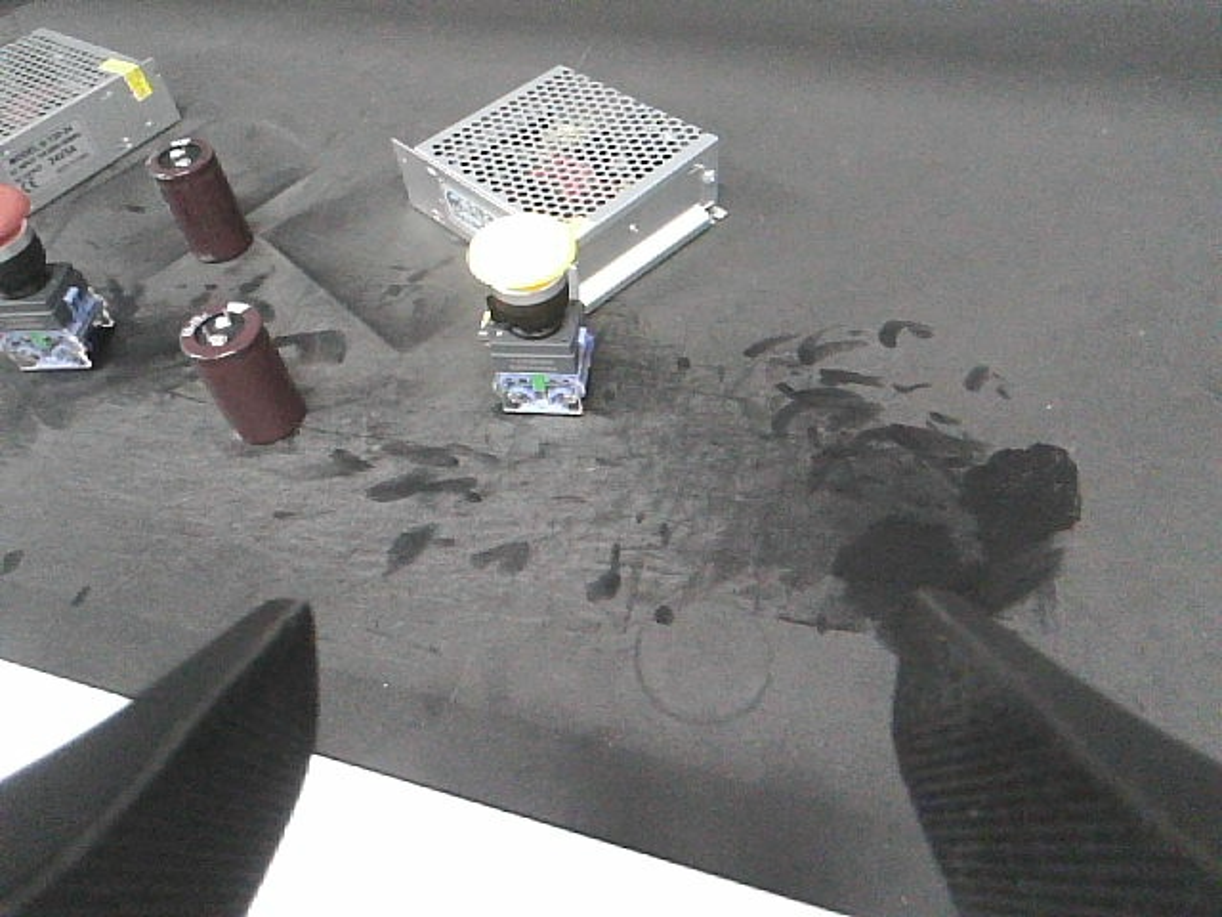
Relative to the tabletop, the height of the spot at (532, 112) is four centimetres.
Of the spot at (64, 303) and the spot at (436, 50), the spot at (64, 303) is higher.
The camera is twenty-eight centimetres above the tabletop.
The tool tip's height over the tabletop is seventeen centimetres.
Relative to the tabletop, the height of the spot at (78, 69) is four centimetres.
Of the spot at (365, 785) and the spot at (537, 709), the spot at (537, 709) is lower.
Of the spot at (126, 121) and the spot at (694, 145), the spot at (126, 121) is lower.
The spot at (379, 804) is two centimetres above the tabletop.
